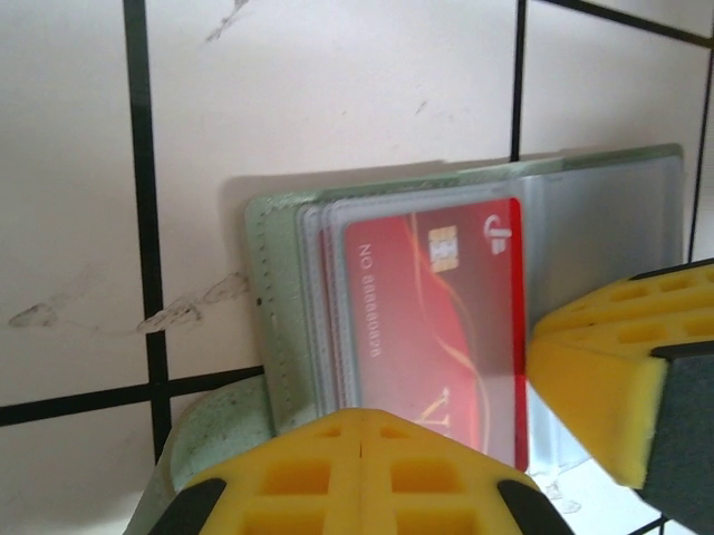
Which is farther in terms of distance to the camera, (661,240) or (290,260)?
(661,240)

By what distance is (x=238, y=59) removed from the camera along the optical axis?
0.303 feet

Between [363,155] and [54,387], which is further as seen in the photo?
[363,155]

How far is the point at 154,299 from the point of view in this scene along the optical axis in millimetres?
91

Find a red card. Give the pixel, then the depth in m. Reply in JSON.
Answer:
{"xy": [435, 324], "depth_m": 0.118}

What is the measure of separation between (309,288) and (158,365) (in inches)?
1.44

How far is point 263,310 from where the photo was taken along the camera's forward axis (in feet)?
0.331

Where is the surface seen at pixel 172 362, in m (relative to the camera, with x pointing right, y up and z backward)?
(-0.039, -0.020, -0.094)

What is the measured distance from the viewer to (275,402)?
0.337ft

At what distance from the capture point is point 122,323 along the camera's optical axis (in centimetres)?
8.9

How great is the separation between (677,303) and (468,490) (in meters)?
0.087

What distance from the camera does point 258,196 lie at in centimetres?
9.8

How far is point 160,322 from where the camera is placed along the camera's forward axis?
92mm

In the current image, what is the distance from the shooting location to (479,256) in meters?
0.122

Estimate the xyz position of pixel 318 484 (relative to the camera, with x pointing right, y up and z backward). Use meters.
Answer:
(-0.006, -0.035, -0.072)

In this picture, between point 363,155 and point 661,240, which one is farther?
point 661,240

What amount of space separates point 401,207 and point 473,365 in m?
0.050

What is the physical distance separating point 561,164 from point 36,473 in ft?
0.510
